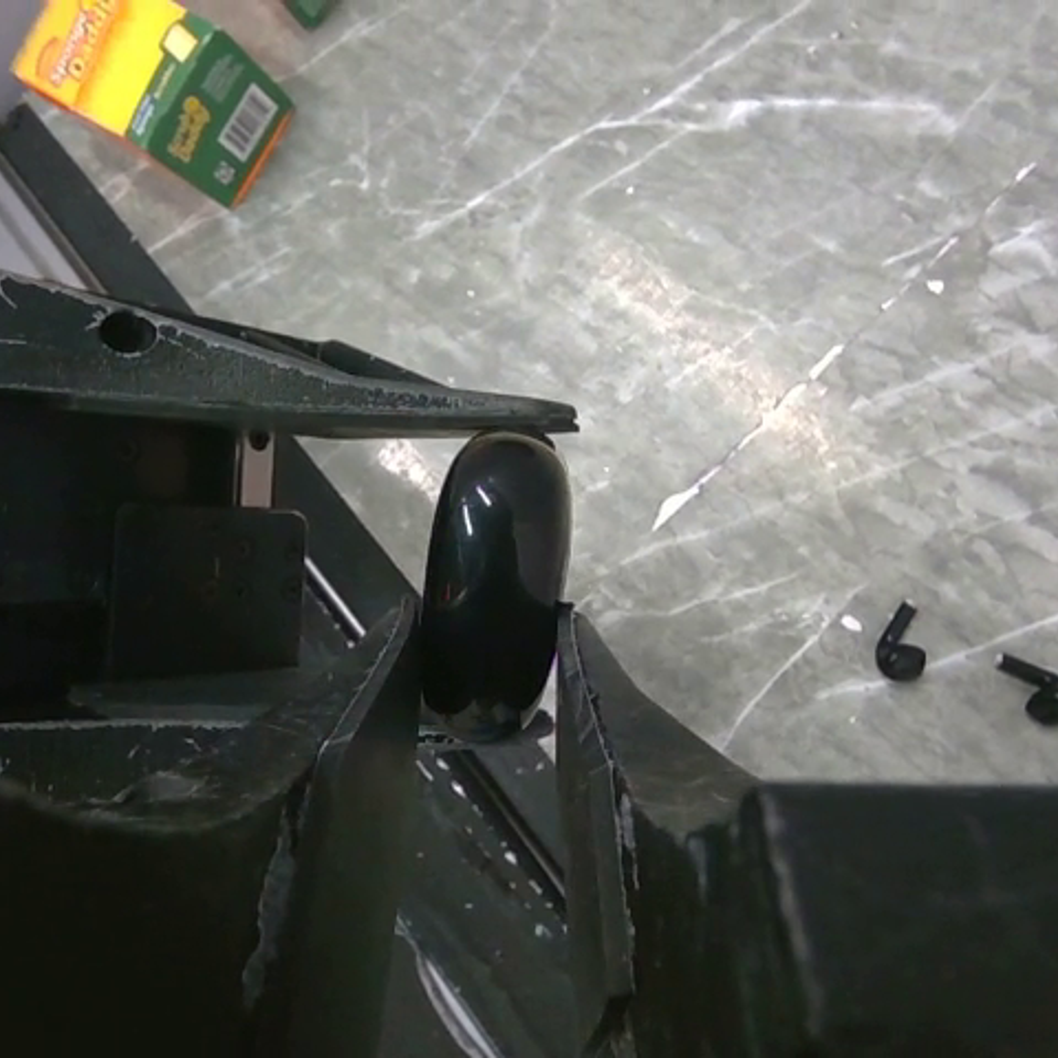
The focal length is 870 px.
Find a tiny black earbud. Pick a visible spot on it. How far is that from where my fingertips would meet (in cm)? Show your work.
Where the fingertips would meet: at (487, 631), depth ≈ 14.9 cm
Tiny black earbud: at (902, 660), depth ≈ 33.0 cm
Ahead = object depth − fingertip depth = 33.0 − 14.9 = 18.1 cm
Right of the fingertips ≈ 15.2 cm
Down from the fingertips ≈ 3.4 cm
Total distance = √(ahead² + right² + down²) = √(18.1² + 15.2² + 3.4²) = 23.9 cm
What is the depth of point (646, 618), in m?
0.376
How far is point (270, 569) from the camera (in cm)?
20.9
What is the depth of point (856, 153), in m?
0.372
